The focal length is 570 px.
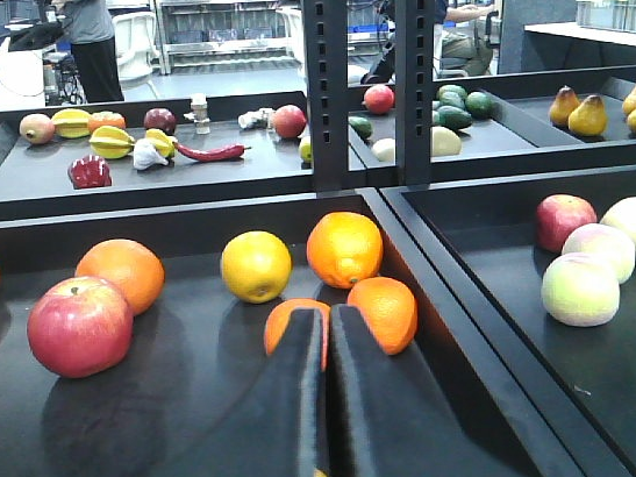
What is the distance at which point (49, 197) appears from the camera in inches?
34.85

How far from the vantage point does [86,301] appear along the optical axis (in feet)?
1.857

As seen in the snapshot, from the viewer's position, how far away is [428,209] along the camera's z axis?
2.765ft

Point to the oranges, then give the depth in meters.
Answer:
(345,249), 0.676 meters

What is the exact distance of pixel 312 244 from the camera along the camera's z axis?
0.709 meters

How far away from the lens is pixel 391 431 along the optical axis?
0.248ft

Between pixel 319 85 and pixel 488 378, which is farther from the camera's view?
pixel 319 85

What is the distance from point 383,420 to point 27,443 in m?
0.524

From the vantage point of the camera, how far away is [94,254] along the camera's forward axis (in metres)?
0.663

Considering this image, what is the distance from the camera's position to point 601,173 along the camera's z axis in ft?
2.787

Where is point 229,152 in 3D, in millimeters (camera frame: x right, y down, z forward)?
(-190, -182, 1226)

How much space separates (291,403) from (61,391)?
22.06 inches

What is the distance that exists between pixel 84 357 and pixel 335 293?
0.944ft

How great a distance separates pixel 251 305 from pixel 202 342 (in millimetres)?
84

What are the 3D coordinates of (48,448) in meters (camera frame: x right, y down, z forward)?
(-0.227, 0.176, 0.505)

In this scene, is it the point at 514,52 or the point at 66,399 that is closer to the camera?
the point at 66,399

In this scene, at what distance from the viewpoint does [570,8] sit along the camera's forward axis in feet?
9.579

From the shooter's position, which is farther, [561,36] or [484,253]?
[561,36]
